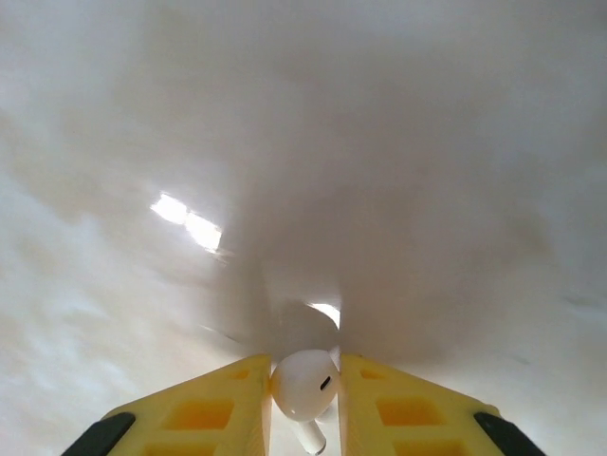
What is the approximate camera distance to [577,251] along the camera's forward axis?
8.1 cm

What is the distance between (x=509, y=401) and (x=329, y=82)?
0.093 meters

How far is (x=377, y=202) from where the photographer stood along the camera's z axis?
3.14 inches

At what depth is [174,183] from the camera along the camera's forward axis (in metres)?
0.081

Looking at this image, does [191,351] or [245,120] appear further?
[191,351]

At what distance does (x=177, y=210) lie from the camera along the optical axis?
0.274 ft

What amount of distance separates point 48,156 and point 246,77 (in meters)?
0.047

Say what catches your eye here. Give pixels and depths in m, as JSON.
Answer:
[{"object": "white earbud", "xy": [303, 381], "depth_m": 0.086}]

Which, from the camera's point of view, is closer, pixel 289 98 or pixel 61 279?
pixel 289 98

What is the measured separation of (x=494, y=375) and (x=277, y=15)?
0.321 feet

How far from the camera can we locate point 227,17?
6.8 cm

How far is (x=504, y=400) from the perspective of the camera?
9.8 centimetres

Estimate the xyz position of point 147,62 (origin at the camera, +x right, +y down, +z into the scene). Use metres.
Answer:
(-0.030, -0.033, 0.072)

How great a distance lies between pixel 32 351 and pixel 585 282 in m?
0.143

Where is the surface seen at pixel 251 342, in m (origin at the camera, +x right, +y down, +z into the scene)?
(-0.013, 0.029, 0.097)

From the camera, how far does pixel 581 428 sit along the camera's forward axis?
0.100 meters

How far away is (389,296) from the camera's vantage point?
89 mm
